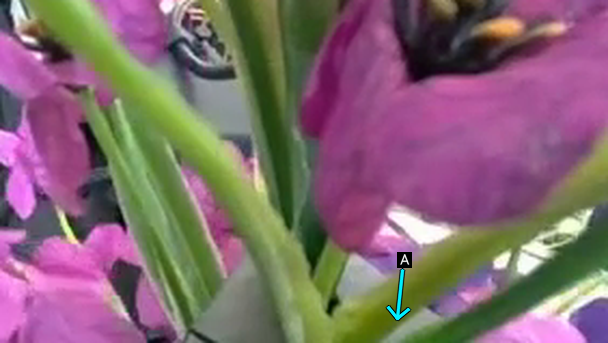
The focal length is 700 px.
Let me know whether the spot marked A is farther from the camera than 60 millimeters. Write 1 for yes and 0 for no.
1

